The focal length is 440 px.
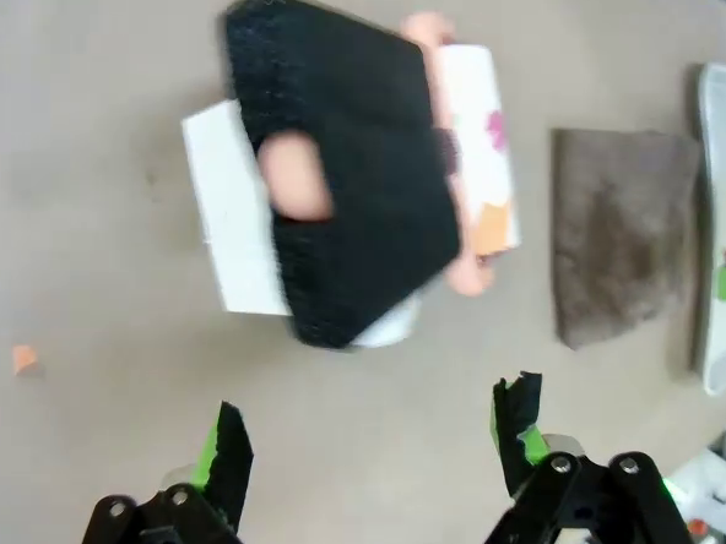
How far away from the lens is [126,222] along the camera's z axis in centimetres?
20.7

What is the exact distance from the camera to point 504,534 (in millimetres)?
73

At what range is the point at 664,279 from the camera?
1.061 feet

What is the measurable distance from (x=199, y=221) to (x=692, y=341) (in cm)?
48.4

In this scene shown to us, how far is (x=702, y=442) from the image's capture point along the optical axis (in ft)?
1.505

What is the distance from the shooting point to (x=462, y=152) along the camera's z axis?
18.9 cm

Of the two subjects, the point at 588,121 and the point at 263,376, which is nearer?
the point at 263,376

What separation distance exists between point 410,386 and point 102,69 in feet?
0.856

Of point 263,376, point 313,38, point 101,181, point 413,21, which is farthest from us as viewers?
point 263,376

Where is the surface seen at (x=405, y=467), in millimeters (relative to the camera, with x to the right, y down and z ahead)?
(29, 136, 287)

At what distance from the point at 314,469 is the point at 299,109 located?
0.242m

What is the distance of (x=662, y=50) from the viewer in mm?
307

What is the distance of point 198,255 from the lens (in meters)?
0.222

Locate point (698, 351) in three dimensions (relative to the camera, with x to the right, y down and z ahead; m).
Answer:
(0.372, 0.084, 0.388)

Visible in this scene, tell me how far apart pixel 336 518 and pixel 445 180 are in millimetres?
246

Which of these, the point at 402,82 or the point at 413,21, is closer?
the point at 402,82

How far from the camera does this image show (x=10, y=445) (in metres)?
0.197

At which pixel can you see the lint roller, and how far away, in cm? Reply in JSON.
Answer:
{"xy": [476, 123], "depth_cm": 19.1}
